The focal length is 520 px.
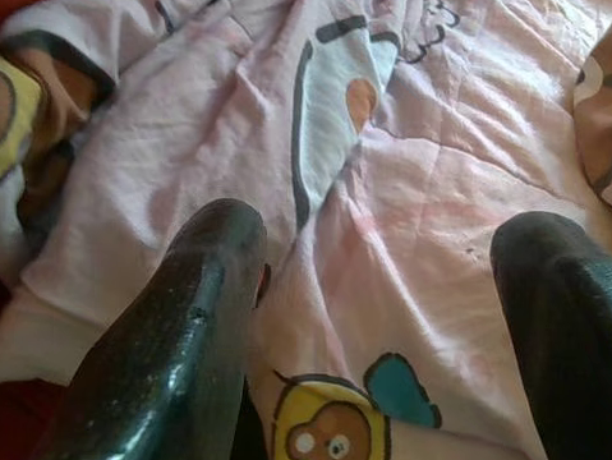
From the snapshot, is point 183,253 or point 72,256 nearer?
point 183,253

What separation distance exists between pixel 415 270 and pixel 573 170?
12.9 cm

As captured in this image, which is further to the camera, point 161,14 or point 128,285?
point 161,14

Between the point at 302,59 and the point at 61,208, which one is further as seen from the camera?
the point at 302,59

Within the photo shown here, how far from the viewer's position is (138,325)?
6.4 cm

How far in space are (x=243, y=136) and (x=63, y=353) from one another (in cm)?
13.3

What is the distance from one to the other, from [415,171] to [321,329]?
11.2 centimetres

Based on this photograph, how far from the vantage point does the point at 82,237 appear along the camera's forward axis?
0.775 ft

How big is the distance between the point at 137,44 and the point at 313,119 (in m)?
0.100

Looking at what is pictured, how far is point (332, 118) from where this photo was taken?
298mm

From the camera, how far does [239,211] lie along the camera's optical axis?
0.322 ft

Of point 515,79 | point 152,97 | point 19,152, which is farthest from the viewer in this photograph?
point 515,79

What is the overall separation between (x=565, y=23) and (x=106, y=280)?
0.416 m

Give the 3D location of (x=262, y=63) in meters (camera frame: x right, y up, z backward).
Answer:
(-0.024, 0.092, -0.282)

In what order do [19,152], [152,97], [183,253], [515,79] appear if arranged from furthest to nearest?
[515,79]
[152,97]
[19,152]
[183,253]

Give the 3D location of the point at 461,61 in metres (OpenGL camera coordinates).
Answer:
(0.117, 0.127, -0.377)

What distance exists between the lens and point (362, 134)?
32.8 cm

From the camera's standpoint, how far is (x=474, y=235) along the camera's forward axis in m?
0.286

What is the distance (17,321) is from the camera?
23.8cm

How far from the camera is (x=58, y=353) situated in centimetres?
25.0

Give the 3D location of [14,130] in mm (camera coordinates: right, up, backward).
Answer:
(-121, 42, -221)

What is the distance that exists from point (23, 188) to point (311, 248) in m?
0.139

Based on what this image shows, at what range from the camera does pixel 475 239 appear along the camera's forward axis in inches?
11.19
